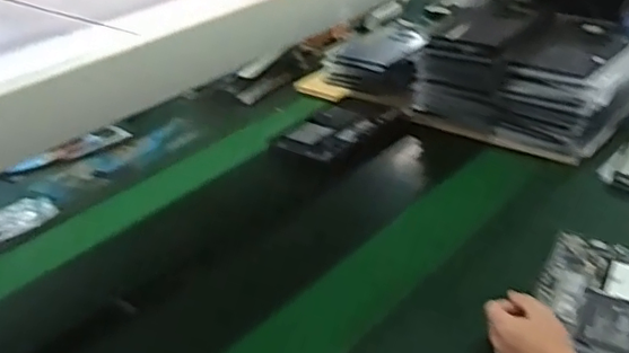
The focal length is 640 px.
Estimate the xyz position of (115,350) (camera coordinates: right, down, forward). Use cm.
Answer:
(-27.6, 24.3, 89.9)

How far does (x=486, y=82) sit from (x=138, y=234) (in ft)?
2.280

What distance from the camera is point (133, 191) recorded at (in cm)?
129.6

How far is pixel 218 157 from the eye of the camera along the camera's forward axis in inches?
52.87

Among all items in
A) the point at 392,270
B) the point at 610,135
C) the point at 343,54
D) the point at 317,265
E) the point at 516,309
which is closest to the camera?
the point at 516,309

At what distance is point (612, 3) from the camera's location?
1.485 metres

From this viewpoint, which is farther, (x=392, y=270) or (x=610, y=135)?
(x=610, y=135)

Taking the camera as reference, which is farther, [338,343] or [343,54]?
[343,54]

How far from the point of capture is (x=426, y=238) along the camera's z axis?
102.0 cm

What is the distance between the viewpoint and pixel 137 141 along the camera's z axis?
1.493 metres

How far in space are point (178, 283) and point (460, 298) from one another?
1.383 feet

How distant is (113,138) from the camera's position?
4.764ft

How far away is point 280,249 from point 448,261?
275 millimetres

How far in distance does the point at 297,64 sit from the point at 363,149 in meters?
0.457

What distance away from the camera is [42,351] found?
89.8 centimetres

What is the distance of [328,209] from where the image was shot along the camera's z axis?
3.667ft

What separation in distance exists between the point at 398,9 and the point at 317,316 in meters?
1.279

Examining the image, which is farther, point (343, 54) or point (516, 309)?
point (343, 54)

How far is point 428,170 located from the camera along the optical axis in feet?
4.230

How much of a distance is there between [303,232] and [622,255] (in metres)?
0.497

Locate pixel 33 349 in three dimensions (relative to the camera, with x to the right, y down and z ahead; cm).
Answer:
(-38.7, 23.9, 89.8)

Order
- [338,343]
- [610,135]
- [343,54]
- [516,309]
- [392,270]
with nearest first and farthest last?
[516,309], [338,343], [392,270], [610,135], [343,54]

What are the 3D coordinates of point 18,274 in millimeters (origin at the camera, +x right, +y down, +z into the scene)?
(-533, 178, 1181)
